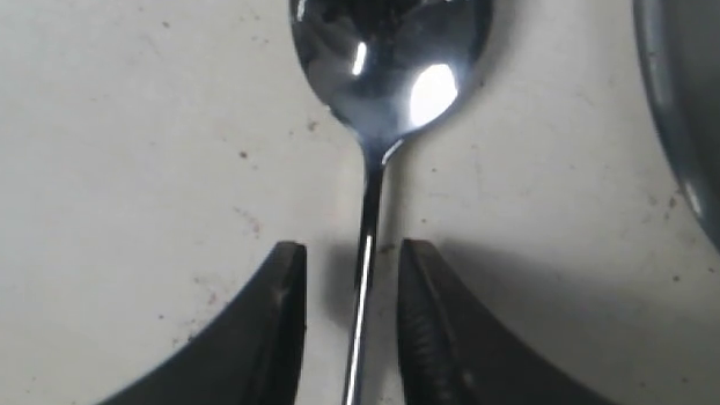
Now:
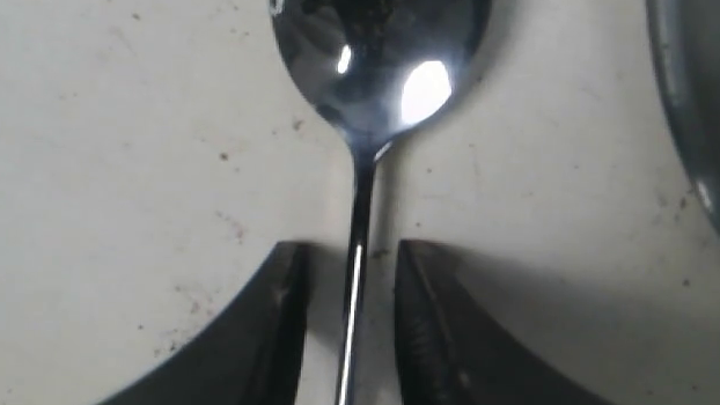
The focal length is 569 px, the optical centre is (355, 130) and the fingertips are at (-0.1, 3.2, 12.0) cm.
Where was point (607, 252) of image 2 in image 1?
[601, 249]
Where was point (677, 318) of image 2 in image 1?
[668, 312]
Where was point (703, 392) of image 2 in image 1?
[694, 385]
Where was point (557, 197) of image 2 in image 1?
[554, 195]
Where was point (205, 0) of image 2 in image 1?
[229, 10]
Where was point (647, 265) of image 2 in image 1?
[639, 261]
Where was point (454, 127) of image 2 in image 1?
[459, 129]
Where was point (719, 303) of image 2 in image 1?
[707, 298]
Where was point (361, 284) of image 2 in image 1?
[369, 276]
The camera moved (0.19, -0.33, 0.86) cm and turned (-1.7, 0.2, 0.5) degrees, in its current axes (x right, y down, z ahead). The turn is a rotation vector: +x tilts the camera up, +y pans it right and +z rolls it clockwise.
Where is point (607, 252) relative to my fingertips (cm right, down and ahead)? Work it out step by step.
Match in image 1: (601, 249)
Lens distortion: small
Without the rotation = (601, 249) rotated by (1.7, -0.2, -0.5) degrees = (598, 229)
Disparity in y = 229 - 252 = -23 px
Pixels from centre = 229 - 130 = 99 px
Depth = (focal length * move down - pixels from centre * move ahead) / disparity = (569 * (-0.33) - 99 * 0.86) / (-23) = (-187.77 - 85.14) / (-23) = -272.91 / (-23) = 11.9 cm
Right of the camera = (x - centre x) * depth / focal length = (607 - 355) * 11.9 / 569 = 5.3 cm
Down from the camera = (y - centre y) * depth / focal length = (252 - 130) * 11.9 / 569 = 2.6 cm
From the fingertips = (right, down, depth) - fingertips = (5.3, 2.6, 11.9) - (-0.1, 3.2, 12.0) = (5.4, -0.6, -0.1) cm
Between the fingers? no
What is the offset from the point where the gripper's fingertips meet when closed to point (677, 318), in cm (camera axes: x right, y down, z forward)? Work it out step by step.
Match in image 1: (668, 312)
Lens distortion: small
Without the rotation = (668, 312) rotated by (1.7, -0.2, -0.5) degrees = (664, 291)
Disparity in y = 291 - 318 = -27 px
Pixels from centre = 291 - 130 = 161 px
Depth = (focal length * move down - pixels from centre * move ahead) / disparity = (569 * (-0.33) - 161 * 0.86) / (-27) = (-187.77 - 138.46) / (-27) = -326.23 / (-27) = 12.1 cm
Right of the camera = (x - centre x) * depth / focal length = (677 - 355) * 12.1 / 569 = 6.8 cm
Down from the camera = (y - centre y) * depth / focal length = (318 - 130) * 12.1 / 569 = 4.0 cm
From the fingertips = (right, down, depth) - fingertips = (6.8, 4.0, 12.1) - (-0.1, 3.2, 12.0) = (6.9, 0.8, 0.1) cm
Between the fingers? no
